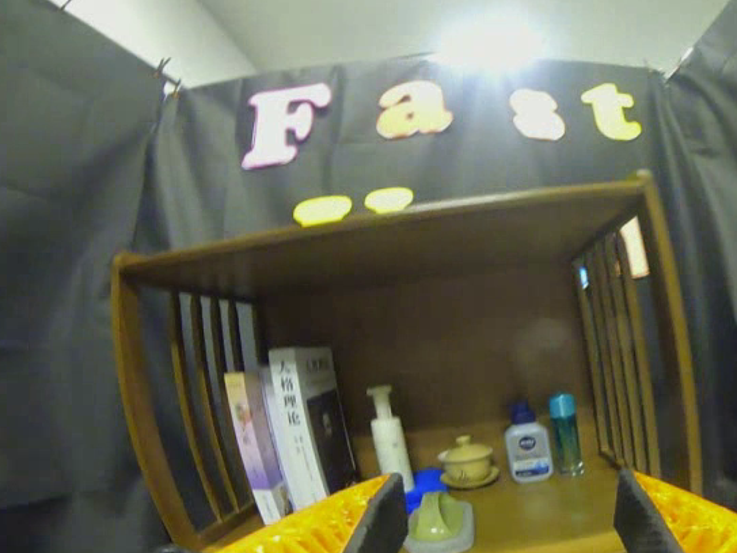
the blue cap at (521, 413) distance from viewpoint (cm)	55.6
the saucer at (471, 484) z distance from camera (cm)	54.3
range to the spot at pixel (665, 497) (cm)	9.5
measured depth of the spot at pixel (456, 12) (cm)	269.2
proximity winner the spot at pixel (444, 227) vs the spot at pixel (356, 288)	spot at pixel (444, 227)
